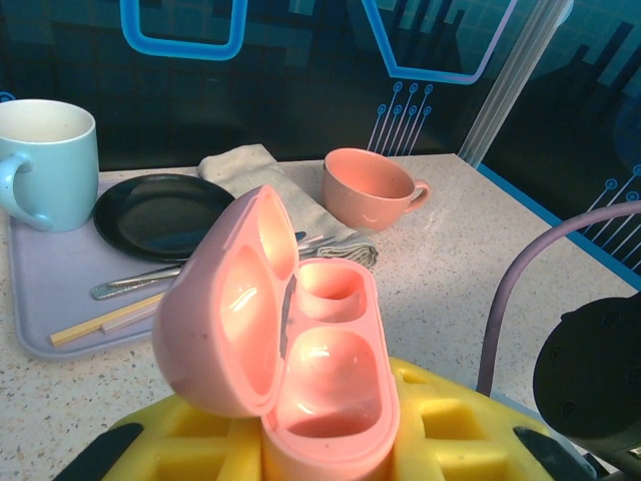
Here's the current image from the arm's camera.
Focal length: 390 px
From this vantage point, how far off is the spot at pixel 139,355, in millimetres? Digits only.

308

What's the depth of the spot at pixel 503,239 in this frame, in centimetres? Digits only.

58.9

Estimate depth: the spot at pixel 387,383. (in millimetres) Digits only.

65

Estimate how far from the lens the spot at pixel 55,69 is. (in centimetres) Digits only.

39.2

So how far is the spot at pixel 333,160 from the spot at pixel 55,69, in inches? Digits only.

12.2

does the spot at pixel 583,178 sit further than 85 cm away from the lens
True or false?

False.

